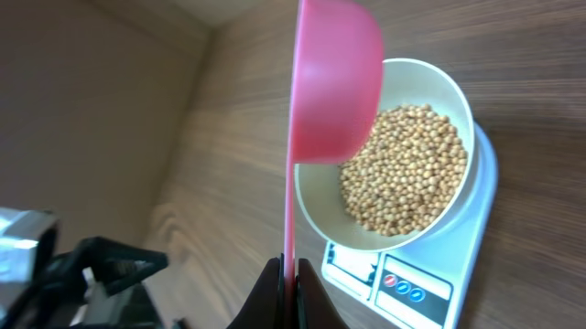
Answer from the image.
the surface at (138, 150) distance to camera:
87 centimeters
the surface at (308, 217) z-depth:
28 centimeters
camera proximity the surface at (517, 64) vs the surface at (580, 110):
the surface at (580, 110)
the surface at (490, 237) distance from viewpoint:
26 centimeters
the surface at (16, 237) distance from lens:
21 centimeters
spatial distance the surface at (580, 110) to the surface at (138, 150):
93 centimeters
